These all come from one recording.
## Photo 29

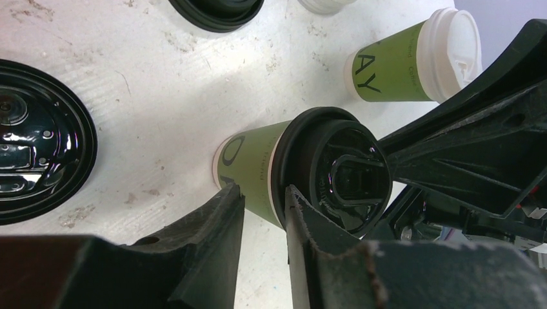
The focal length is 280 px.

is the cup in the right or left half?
right
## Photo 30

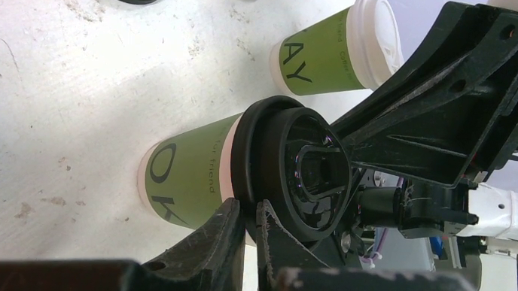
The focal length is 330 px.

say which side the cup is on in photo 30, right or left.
right
